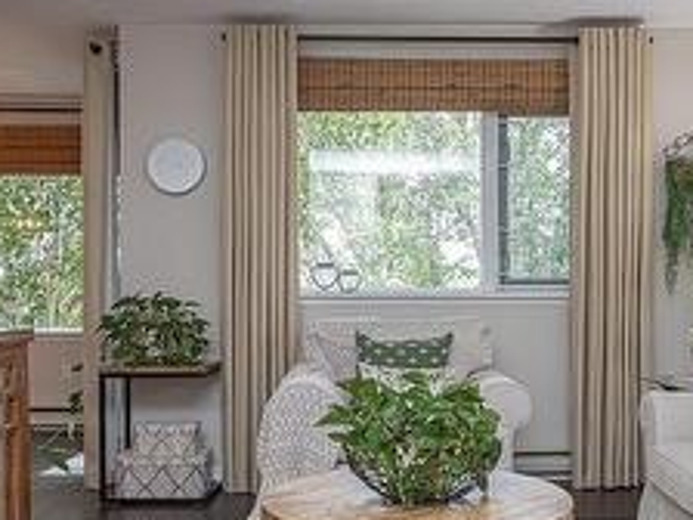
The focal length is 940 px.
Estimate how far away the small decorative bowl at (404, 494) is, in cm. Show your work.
Endpoints: (349, 470), (488, 486)
Physical span ≈ 37.1 cm
Apparent span = √((488 - 349)² + (486 - 470)²) = 140 px
Distance = focal length × physical span / apparent span = 940 × 37.1 / 140 = 249.1 cm
